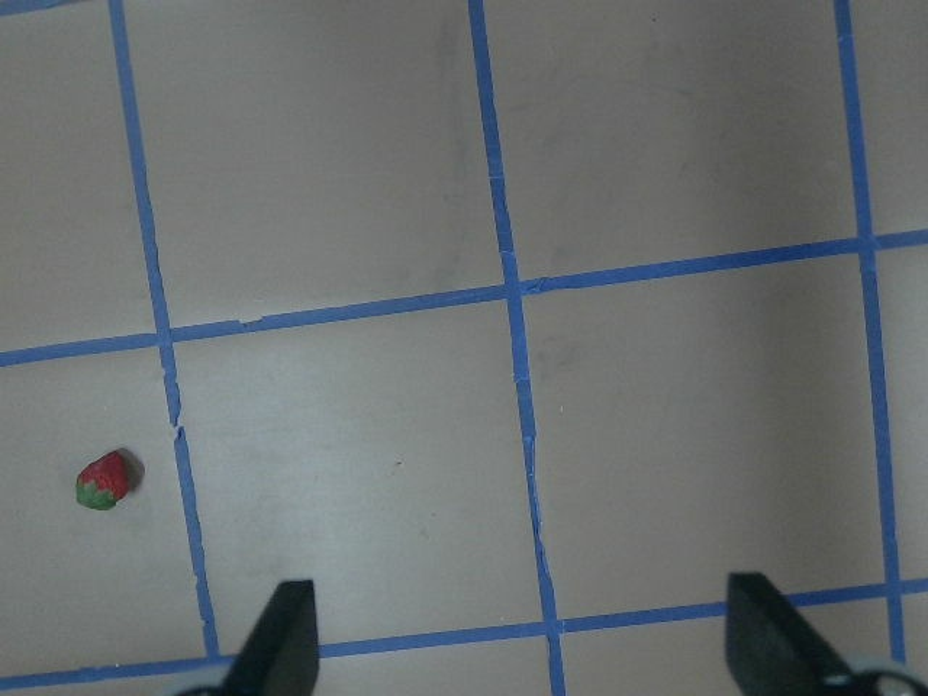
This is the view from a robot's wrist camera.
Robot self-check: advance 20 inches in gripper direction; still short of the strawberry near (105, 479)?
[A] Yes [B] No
B
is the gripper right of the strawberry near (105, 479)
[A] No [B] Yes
B
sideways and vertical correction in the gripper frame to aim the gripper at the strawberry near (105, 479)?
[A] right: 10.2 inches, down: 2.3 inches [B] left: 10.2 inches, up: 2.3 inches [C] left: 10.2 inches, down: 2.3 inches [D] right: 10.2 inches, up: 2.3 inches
C
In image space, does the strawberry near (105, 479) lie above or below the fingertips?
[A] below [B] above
B
